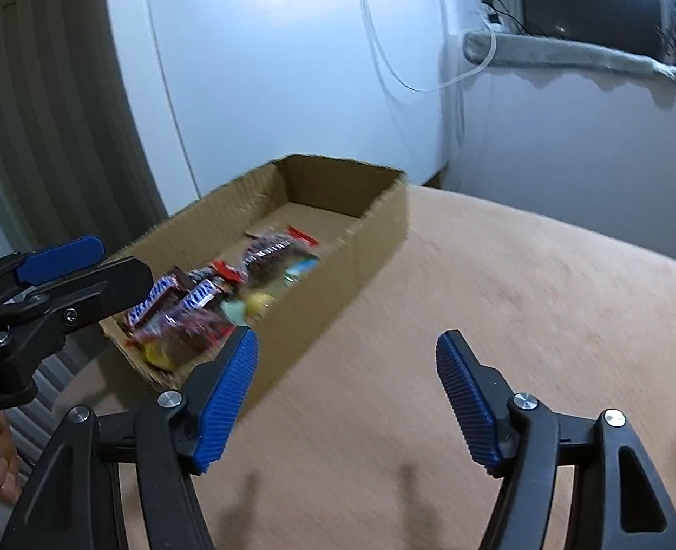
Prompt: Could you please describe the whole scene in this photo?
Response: An open cardboard box holding wrapped candy and a few other small items sits on a tan tabletop, with black gripper fingers with blue ribbed pads in the foreground. Another black and blue gripper part reaches in from the left. Behind the table are pale walls or panels, a hanging white cable and a dark striped surface on the left.

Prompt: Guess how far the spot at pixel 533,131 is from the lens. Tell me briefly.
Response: Somewhere near 57.9 cm.

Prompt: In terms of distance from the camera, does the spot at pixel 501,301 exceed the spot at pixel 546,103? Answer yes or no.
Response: no

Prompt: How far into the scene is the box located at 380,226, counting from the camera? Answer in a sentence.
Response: The depth is 25.4 cm.

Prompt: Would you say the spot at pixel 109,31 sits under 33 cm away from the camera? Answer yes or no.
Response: yes

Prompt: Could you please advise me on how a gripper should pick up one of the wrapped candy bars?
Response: Please reach in from above through the open top and pinch the bar gently so that it isn't crushed.

